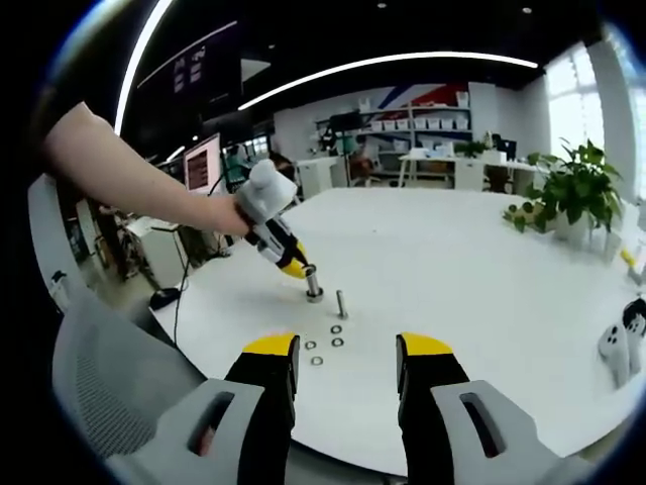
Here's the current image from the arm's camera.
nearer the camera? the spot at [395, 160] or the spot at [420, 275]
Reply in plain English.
Between the spot at [420, 275] and the spot at [395, 160], the nearer to the camera turns out to be the spot at [420, 275].

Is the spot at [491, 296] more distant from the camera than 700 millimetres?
No

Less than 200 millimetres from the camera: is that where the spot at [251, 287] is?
No

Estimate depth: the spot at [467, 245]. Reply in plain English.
From the lens, the spot at [467, 245] is about 517 millimetres away.

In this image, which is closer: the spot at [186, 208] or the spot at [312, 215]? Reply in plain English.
In this photo, of the spot at [186, 208] and the spot at [312, 215], the one closer to the camera is the spot at [186, 208].

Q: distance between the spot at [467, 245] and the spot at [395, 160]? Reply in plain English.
As the crow flies, the spot at [467, 245] to the spot at [395, 160] is 5226 millimetres.

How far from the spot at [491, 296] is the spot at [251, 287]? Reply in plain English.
Between the spot at [251, 287] and the spot at [491, 296], the distance is 534 millimetres.

